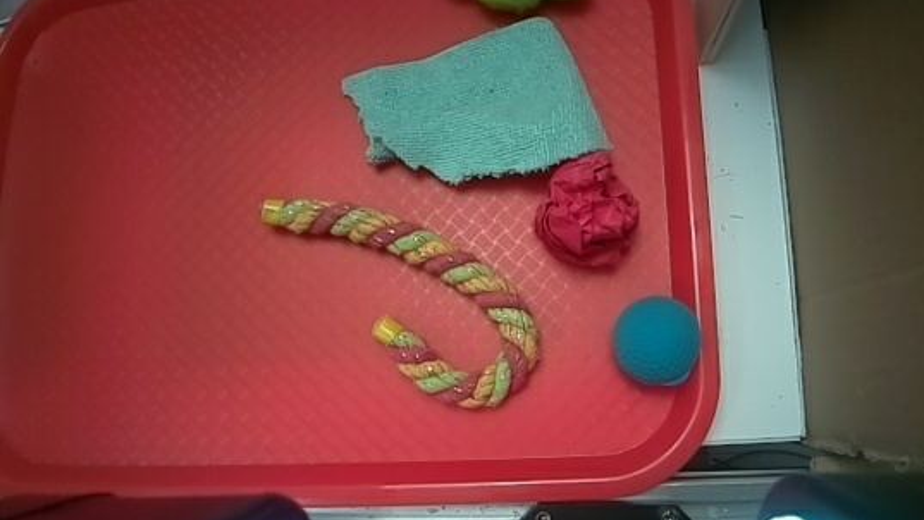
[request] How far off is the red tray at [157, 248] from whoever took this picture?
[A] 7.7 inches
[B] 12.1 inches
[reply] B
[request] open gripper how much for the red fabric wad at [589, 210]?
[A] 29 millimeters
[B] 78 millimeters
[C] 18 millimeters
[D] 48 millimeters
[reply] D
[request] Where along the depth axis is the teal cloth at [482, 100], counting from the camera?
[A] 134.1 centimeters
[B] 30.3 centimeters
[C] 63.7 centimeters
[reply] B
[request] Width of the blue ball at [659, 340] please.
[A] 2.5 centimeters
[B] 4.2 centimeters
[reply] B
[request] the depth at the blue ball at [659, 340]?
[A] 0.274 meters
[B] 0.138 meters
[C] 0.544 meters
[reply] A
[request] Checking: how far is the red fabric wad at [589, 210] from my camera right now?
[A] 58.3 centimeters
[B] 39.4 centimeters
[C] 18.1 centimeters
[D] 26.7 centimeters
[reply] D
